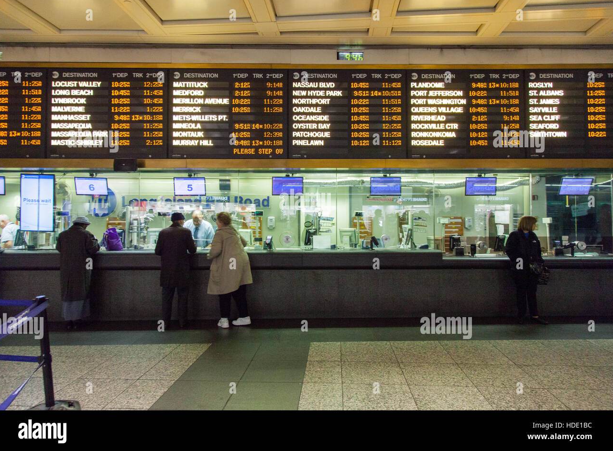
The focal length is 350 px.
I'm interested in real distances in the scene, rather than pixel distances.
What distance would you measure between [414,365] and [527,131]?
407cm

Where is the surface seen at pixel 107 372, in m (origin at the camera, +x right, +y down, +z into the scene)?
(-2.14, 1.58, 3.72)

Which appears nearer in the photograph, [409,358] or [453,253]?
[409,358]

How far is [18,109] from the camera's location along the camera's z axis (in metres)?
5.30

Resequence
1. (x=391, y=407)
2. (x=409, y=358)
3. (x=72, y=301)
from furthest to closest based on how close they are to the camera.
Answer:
(x=72, y=301), (x=409, y=358), (x=391, y=407)

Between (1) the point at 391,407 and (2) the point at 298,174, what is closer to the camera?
(1) the point at 391,407

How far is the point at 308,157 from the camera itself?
5.38 meters

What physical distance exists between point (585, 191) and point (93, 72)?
28.1 ft

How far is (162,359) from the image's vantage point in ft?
13.3

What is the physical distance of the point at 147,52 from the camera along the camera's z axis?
18.3 feet

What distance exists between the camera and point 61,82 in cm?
532

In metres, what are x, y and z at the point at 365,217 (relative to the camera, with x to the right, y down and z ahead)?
(1.25, -0.17, 7.32)

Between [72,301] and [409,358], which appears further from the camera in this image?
[72,301]

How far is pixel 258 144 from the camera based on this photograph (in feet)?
17.6

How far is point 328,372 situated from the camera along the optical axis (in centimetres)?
367

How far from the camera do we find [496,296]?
5657mm

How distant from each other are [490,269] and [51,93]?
7.47 meters

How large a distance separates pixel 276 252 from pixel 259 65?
9.74 feet

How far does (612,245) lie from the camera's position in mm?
6384

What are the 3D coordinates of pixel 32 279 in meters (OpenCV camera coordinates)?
(-4.41, 0.87, 5.56)

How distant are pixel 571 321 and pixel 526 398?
3.12 metres

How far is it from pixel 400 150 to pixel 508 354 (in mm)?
3126

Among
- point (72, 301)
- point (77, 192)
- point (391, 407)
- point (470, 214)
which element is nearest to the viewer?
point (391, 407)
